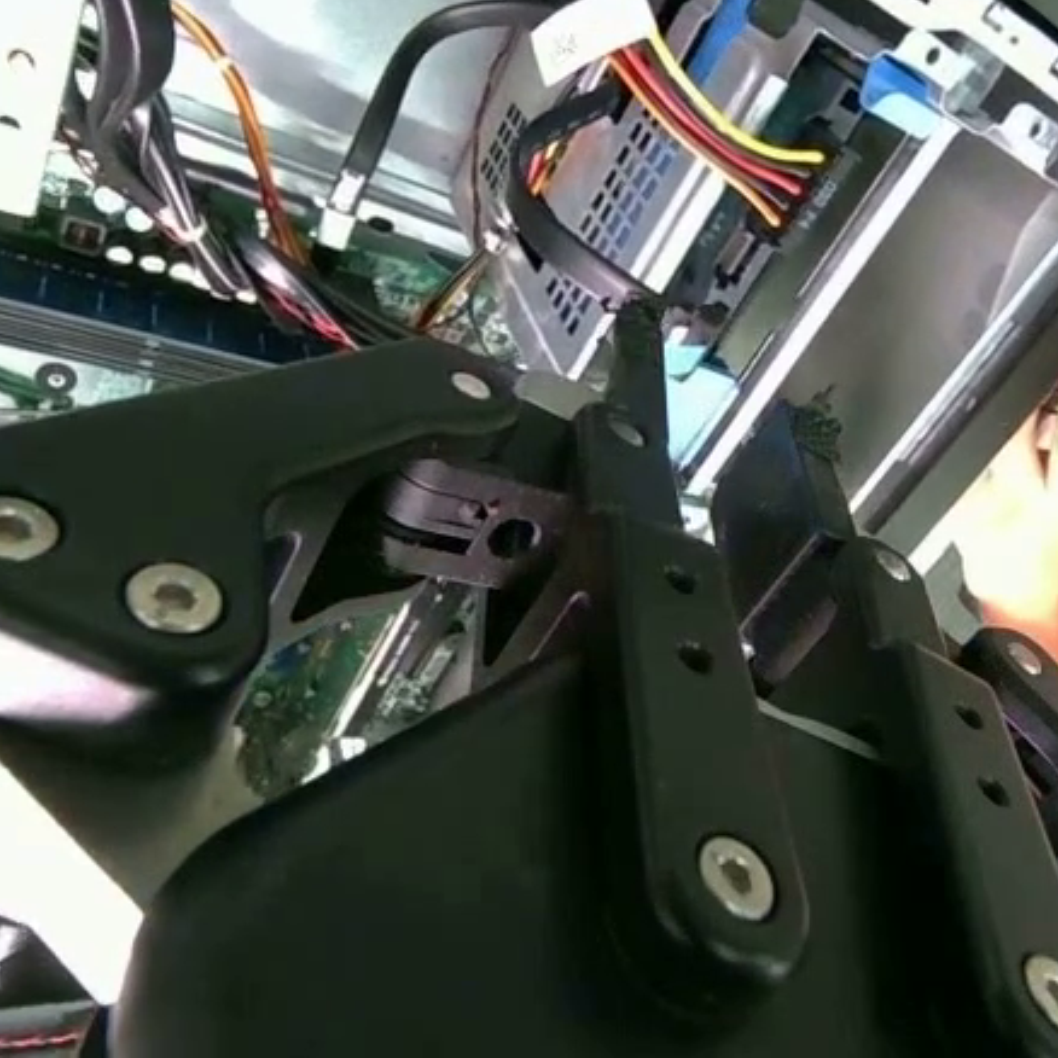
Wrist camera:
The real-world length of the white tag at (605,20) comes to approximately 2.5 cm.
